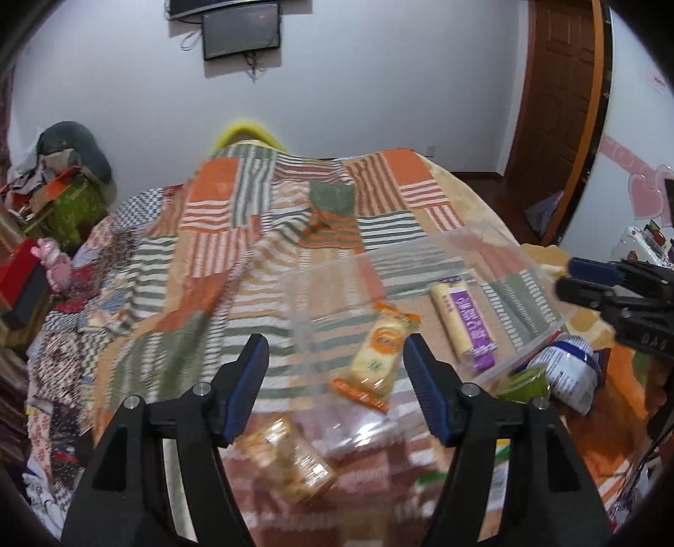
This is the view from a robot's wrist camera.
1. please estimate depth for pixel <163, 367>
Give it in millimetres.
207 mm
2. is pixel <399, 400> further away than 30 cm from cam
nope
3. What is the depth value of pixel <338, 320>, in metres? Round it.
0.28 m
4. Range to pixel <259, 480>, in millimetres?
162 mm
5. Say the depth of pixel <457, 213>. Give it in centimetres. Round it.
52 cm
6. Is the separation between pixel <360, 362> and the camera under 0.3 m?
yep
